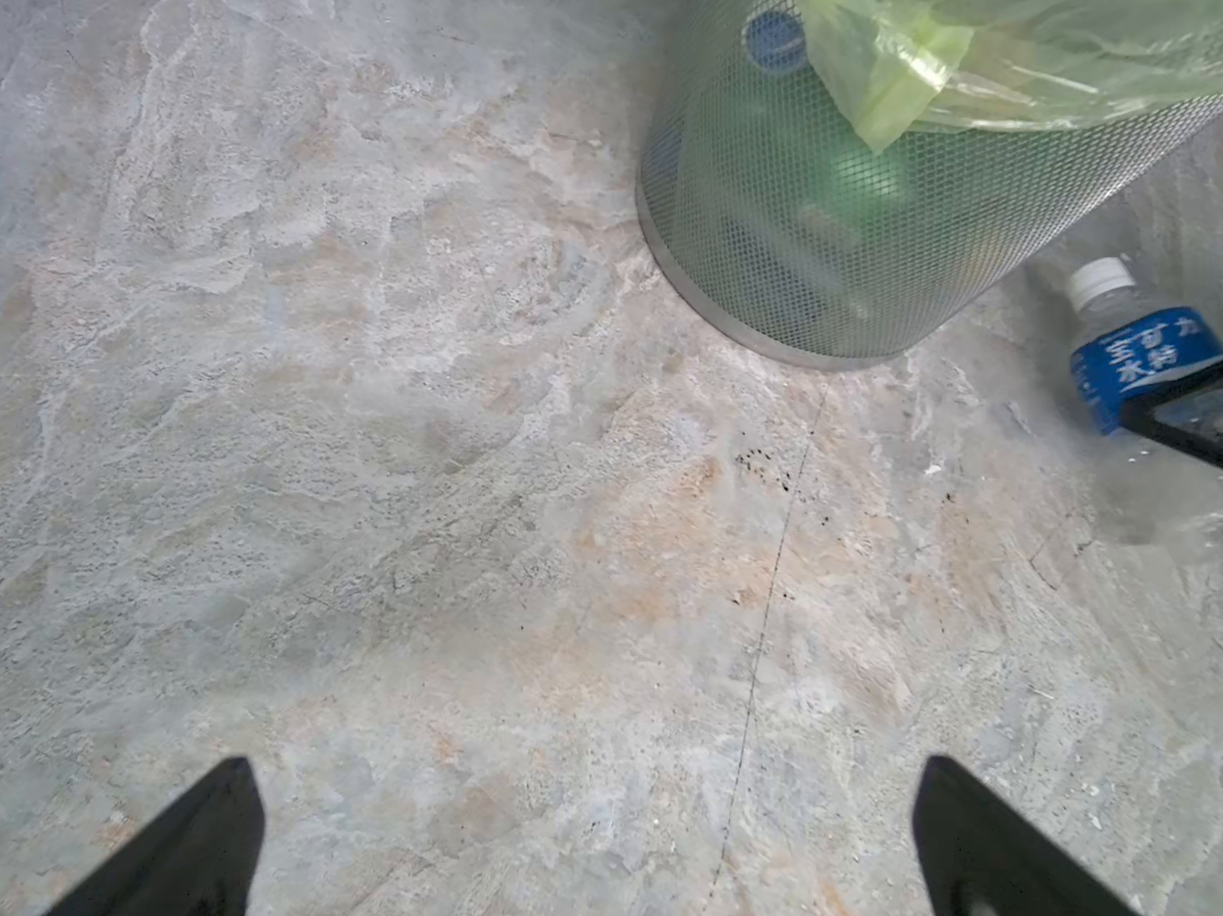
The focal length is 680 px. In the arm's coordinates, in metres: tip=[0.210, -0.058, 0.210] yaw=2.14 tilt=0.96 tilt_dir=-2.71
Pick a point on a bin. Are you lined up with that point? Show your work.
Bin: pixel (840, 245)
Spot straight below the gripper: (481, 782)
Offset right in the image ≈ 0.142 m
Offset up in the image ≈ 0.200 m
Image right, in the arm's axes = (cos(yaw), sin(yaw)) = (cos(2.14), sin(2.14)) = (-0.539, 0.842)
Image up, in the arm's axes = (-sin(yaw), cos(yaw)) = (-0.842, -0.539)
Move = offset right × image right + offset up × image up = 0.142 × (-0.539, 0.842) + 0.200 × (-0.842, -0.539) = (-0.245, 0.012) m
New position = tip + move = (0.210, -0.058) + (-0.245, 0.012) = (-0.035, -0.046) m
Length of the move = √((-0.245)² + 0.012²) = 0.245 m
Lined up (within 0.02 m)? 0.245 ≥ 0.02, so no
